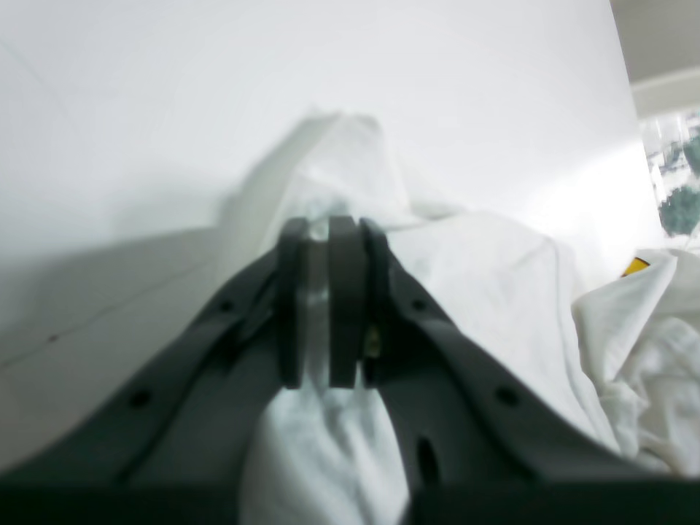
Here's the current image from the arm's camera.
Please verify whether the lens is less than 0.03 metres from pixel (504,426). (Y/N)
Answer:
N.
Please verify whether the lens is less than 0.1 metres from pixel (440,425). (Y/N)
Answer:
Y.
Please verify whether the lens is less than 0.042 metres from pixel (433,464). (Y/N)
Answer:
N.
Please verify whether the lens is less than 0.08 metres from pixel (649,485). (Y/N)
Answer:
Y.
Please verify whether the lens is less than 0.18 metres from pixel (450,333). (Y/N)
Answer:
Y.
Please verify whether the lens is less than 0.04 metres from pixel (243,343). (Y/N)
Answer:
N.
